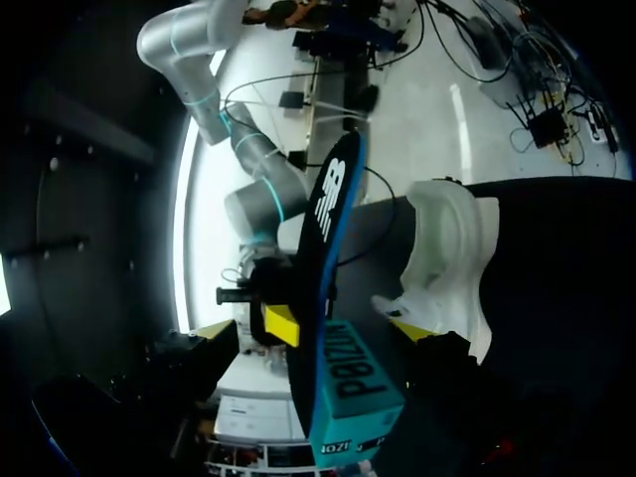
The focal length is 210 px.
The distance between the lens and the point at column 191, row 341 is 69 mm.
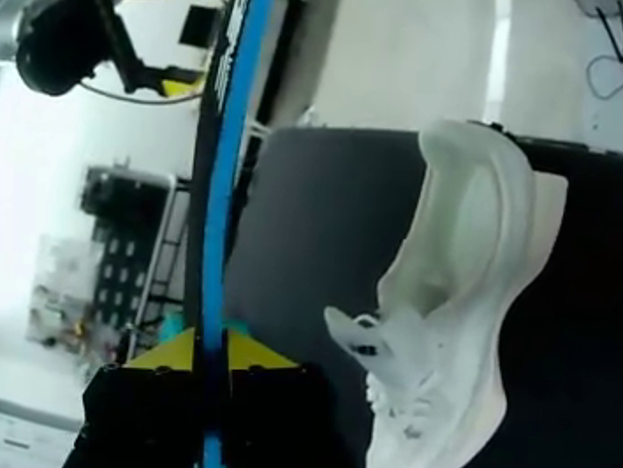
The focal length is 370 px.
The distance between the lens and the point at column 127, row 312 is 2678 mm.
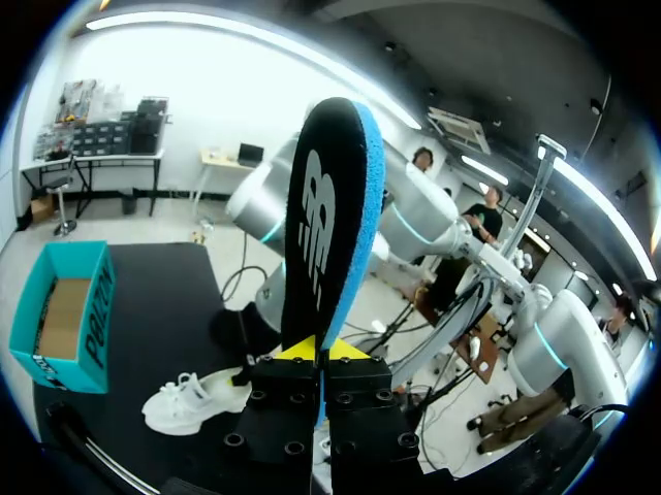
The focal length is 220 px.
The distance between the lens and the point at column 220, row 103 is 2027 mm.
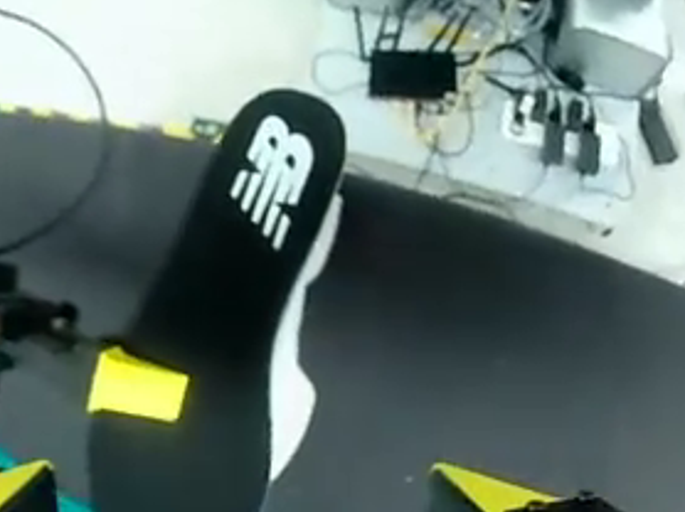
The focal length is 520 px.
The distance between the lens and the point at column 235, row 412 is 217 mm.
